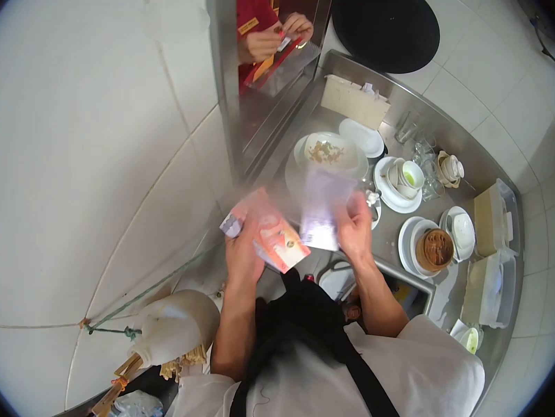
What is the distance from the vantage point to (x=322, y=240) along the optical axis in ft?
1.239

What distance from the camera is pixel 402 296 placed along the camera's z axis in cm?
90.5

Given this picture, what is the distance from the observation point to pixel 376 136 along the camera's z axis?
2.423ft

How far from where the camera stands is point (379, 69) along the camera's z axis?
661 mm

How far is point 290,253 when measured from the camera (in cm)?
38.9

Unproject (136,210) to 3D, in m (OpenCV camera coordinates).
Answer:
(-0.172, 0.004, 0.221)

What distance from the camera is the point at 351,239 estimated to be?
0.341 meters

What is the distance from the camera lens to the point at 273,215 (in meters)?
0.348

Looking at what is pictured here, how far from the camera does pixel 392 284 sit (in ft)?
3.065

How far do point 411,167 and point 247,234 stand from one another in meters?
0.671

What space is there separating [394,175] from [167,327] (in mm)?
779

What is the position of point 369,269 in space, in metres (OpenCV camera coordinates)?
(0.159, 0.106, 0.336)

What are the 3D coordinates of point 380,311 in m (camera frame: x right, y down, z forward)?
(0.193, 0.192, 0.332)

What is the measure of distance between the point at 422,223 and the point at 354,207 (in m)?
0.476

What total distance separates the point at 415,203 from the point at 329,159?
1.330 ft

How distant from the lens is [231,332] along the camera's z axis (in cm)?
33.6

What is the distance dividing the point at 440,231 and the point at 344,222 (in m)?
0.549
